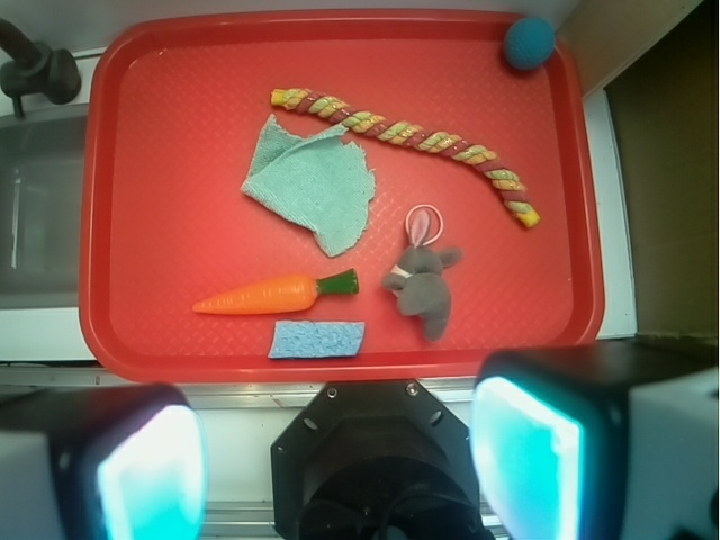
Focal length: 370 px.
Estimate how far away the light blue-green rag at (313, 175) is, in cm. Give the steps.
Actual size ≈ 10.4 cm
Edge pixels: (260, 135), (368, 216)
Apparent size = √((368 - 260)² + (216 - 135)²) = 135 px
Depth = focal length × actual size / apparent size = 370 × 10.4 / 135 = 28.5 cm
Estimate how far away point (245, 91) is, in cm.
30.4
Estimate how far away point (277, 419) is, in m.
0.288
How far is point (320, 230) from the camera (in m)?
0.279
